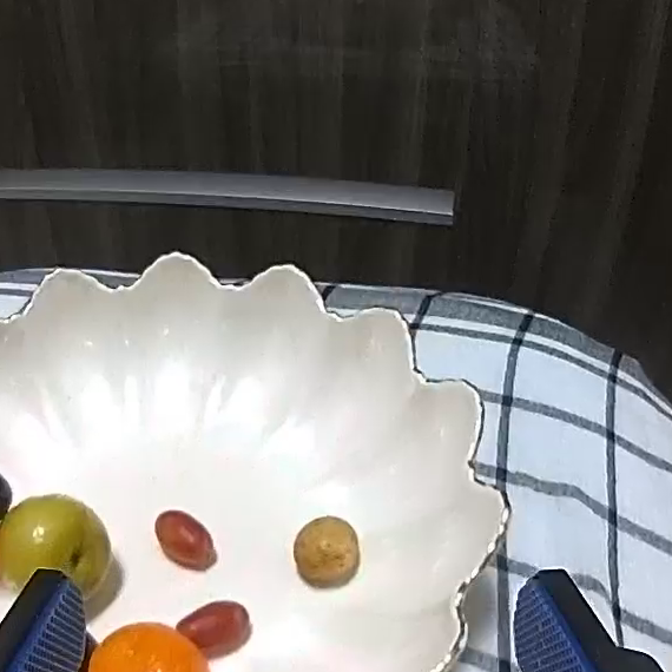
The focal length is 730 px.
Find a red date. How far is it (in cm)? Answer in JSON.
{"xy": [180, 538], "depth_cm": 30.1}
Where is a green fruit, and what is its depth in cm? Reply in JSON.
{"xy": [50, 527], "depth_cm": 26.6}
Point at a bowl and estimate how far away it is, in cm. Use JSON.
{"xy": [259, 410], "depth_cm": 36.8}
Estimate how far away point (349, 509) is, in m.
0.324
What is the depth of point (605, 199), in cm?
67.3
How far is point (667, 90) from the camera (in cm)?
58.4
